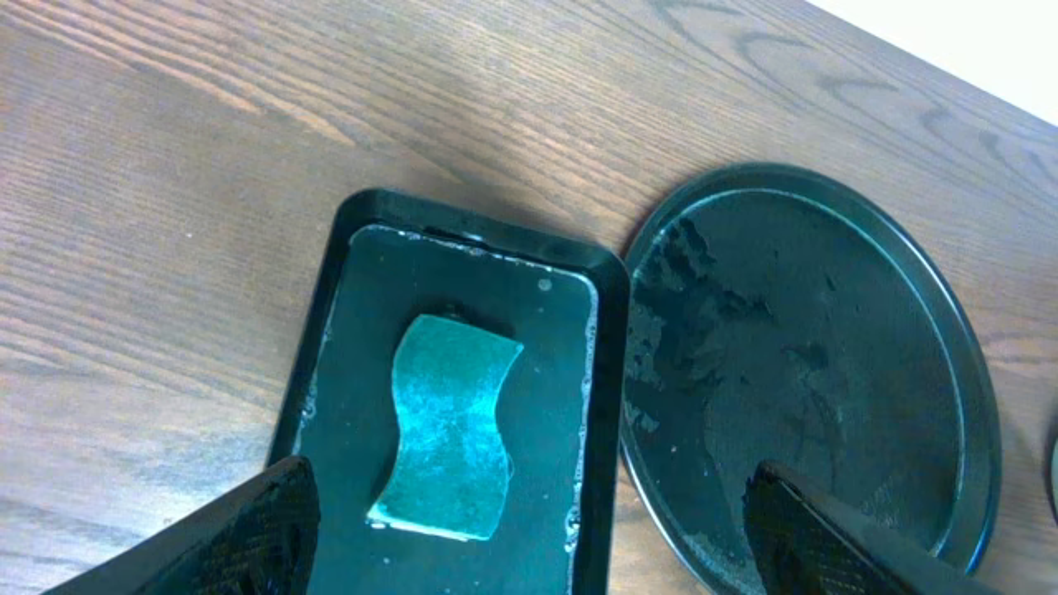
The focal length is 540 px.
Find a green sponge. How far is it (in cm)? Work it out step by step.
Location: (442, 498)
Edges: (432, 535), (468, 326)
Apparent span = sqrt((468 - 432)**2 + (535 - 326)**2) = 212 px
Real span ~ 11.6 cm
Depth = focal length * real span / apparent span = 540 * 11.6 / 212 = 29.5 cm
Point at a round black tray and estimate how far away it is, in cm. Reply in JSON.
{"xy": [805, 361], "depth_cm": 42.4}
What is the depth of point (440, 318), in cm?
31.7
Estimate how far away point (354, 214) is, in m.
0.33
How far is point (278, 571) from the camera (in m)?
0.08
